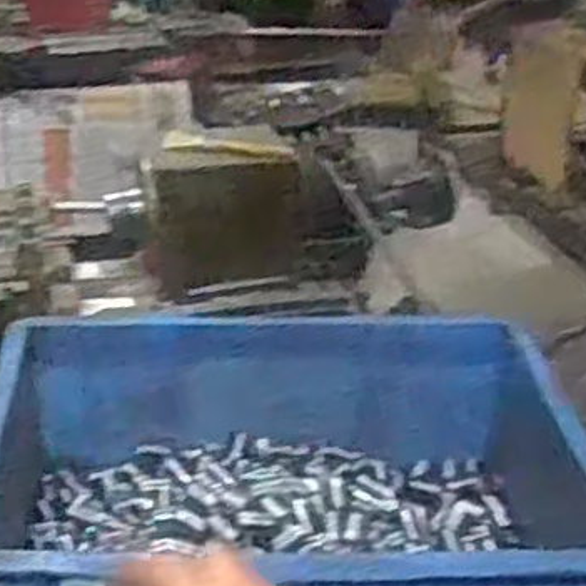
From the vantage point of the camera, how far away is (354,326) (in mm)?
899

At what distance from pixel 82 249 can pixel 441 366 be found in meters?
0.718

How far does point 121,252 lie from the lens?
1482mm

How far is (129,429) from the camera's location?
0.898 m

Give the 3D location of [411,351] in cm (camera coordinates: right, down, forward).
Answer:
(9.5, 4.8, 90.4)

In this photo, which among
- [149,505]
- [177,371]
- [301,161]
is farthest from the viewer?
[301,161]

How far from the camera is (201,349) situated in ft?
2.936

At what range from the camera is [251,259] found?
4.569 feet

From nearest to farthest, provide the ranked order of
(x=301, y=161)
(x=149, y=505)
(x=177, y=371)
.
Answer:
(x=149, y=505) < (x=177, y=371) < (x=301, y=161)

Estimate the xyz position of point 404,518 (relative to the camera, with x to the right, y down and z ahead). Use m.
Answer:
(0.082, 0.167, 0.823)

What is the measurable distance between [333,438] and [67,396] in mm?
224

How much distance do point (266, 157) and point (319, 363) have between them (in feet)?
1.720

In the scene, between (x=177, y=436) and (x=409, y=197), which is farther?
(x=409, y=197)

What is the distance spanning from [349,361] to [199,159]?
0.547 metres

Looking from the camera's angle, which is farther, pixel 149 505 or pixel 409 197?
pixel 409 197

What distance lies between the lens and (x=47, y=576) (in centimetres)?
59.9

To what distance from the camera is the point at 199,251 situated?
1.373 meters

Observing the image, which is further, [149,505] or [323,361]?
[323,361]

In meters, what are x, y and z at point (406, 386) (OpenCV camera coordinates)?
(0.092, 0.077, 0.914)

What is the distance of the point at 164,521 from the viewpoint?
76.5 centimetres

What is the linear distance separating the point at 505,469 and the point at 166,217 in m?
0.621

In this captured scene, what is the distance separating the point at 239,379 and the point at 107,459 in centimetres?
12.8

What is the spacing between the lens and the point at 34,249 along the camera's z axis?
4.243 ft
